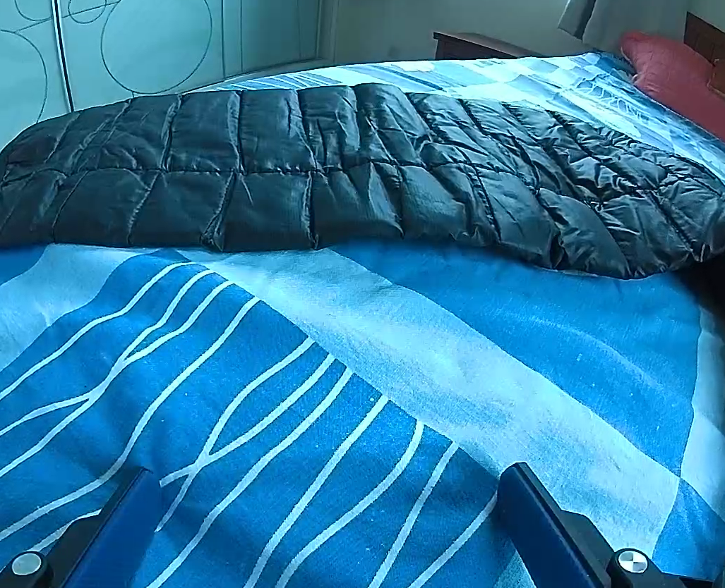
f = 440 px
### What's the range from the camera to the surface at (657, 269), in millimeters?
182 millimeters

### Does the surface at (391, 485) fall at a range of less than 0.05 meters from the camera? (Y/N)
N

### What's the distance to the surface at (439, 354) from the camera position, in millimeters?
135 millimeters

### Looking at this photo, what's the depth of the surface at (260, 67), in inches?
77.8 inches

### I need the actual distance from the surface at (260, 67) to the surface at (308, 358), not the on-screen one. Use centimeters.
226.0 centimeters

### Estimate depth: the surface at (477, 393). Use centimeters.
12.6 centimeters

